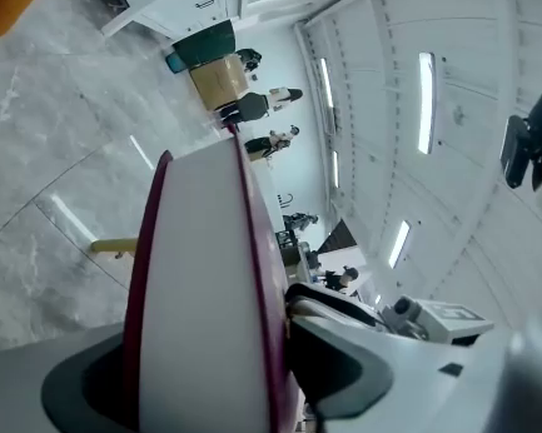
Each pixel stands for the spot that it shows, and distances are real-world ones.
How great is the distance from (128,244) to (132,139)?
579mm

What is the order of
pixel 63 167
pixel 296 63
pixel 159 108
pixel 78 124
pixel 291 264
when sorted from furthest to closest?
1. pixel 296 63
2. pixel 291 264
3. pixel 159 108
4. pixel 78 124
5. pixel 63 167

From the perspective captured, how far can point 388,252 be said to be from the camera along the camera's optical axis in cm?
440.7

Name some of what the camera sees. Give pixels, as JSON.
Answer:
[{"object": "book", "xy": [202, 333]}]

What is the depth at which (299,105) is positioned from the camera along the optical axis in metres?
5.159

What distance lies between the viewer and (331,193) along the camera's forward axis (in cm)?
679.7

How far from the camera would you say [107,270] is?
0.394 meters

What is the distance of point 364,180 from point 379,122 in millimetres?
1657

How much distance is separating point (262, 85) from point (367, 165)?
350.4 centimetres

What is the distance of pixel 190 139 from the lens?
142.1 cm

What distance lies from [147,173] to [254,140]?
479.5cm

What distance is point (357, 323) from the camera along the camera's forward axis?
140 mm

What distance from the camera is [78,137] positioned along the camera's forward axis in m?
0.370

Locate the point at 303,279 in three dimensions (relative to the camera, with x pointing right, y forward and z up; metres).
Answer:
(0.464, 2.535, -0.853)

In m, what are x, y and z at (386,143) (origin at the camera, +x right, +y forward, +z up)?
(2.103, 3.209, 1.302)

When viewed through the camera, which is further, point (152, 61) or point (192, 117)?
point (192, 117)

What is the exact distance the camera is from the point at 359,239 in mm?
5339

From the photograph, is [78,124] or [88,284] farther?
[78,124]
